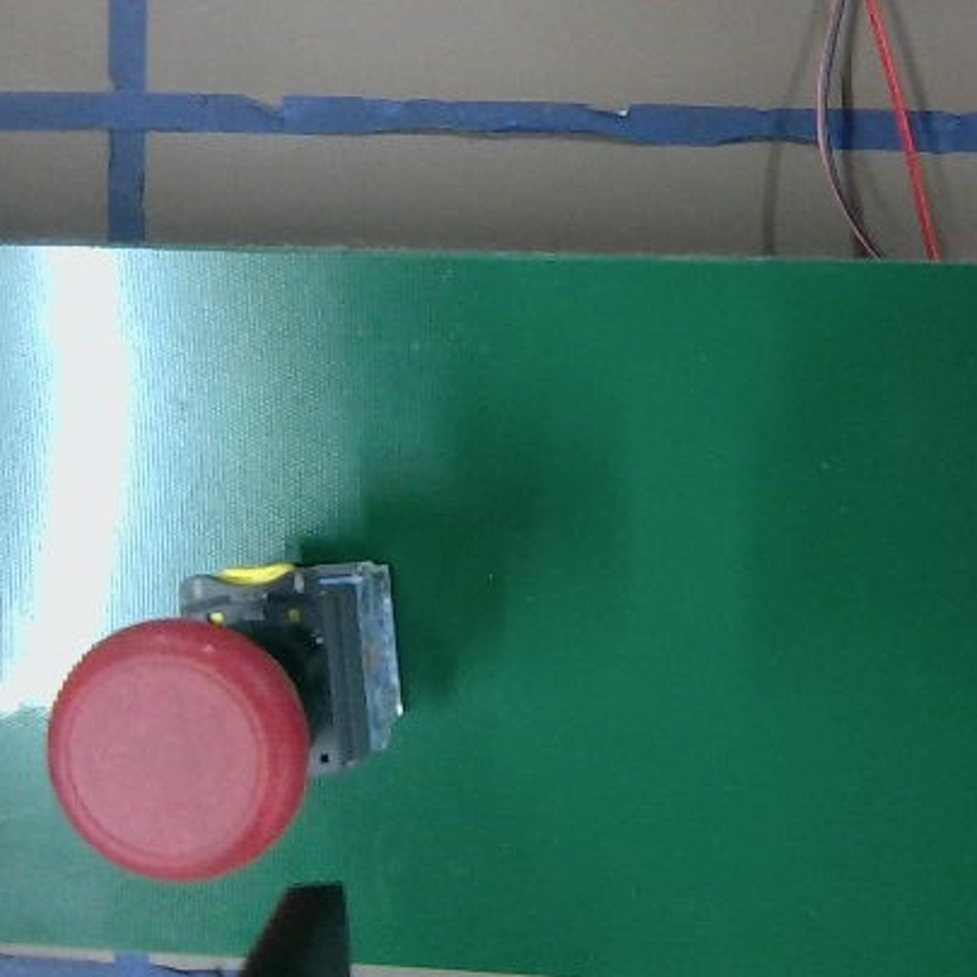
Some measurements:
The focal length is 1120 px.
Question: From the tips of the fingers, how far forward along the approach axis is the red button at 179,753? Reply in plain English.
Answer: Depth-wise, along the approach, the red button at 179,753 lies in front of the fingers by 0.6 centimeters.

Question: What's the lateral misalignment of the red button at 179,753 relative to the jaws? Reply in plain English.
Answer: The left-right offset of the red button at 179,753 with respect to the end effector is 7.4 centimeters to the left.

